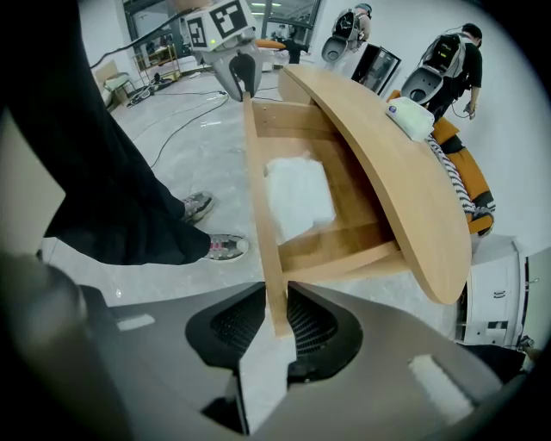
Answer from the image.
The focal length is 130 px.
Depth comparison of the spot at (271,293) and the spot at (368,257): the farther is the spot at (368,257).
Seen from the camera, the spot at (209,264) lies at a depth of 47 cm.
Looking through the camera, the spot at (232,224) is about 54 cm away.
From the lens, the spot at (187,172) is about 61 cm away.
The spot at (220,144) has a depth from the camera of 70 cm.
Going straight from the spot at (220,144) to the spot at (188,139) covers 26 cm.
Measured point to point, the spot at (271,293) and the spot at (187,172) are 76 cm apart.
